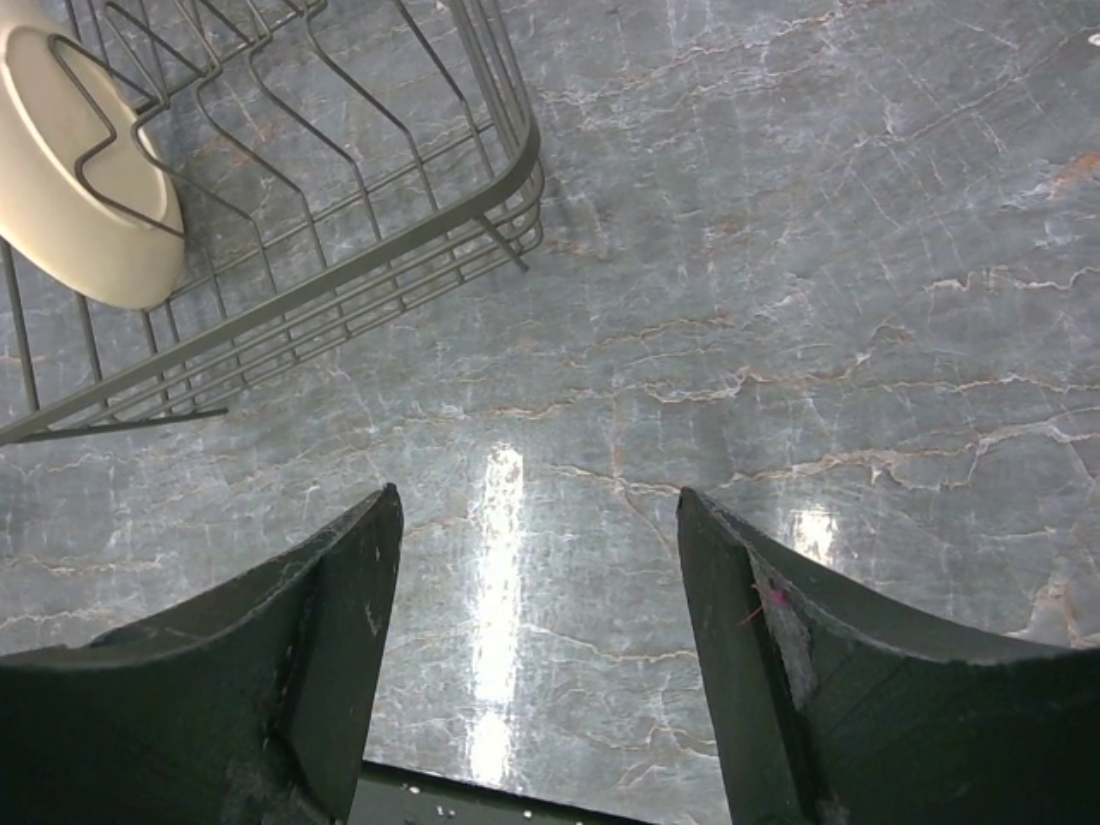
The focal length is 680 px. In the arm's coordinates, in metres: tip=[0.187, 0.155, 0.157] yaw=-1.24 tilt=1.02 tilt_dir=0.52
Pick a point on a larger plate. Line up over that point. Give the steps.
Larger plate: pixel (100, 250)
Spot straight below the gripper: (641, 504)
Error right in the image ≈ -0.209 m
Error up in the image ≈ 0.106 m
Image right, in the arm's axes = (cos(yaw), sin(yaw)) = (cos(-1.24), sin(-1.24)) = (0.325, -0.946)
Image up, in the arm's axes = (-sin(yaw), cos(yaw)) = (0.946, 0.325)
Move = error right * image right + error up * image up = -0.209 * (0.325, -0.946) + 0.106 * (0.946, 0.325) = (0.032, 0.232) m
New position = tip + move = (0.187, 0.155) + (0.032, 0.232) = (0.219, 0.387) m
Length of the move = sqrt(0.032^2 + 0.232^2) = 0.234 m
Lined up before the move (within 0.02 m)? 0.234 >= 0.02, so no
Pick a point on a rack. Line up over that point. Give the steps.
Rack: pixel (346, 145)
Spot straight below the gripper: (641, 504)
Error right in the image ≈ -0.147 m
Error up in the image ≈ 0.185 m
Image right, in the arm's axes = (cos(yaw), sin(yaw)) = (cos(-1.24), sin(-1.24)) = (0.325, -0.946)
Image up, in the arm's axes = (-sin(yaw), cos(yaw)) = (0.946, 0.325)
Move = error right * image right + error up * image up = -0.147 * (0.325, -0.946) + 0.185 * (0.946, 0.325) = (0.127, 0.199) m
New position = tip + move = (0.187, 0.155) + (0.127, 0.199) = (0.314, 0.354) m
Length of the move = sqrt(0.127^2 + 0.199^2) = 0.236 m
Lined up before the move (within 0.02 m)? 0.236 >= 0.02, so no
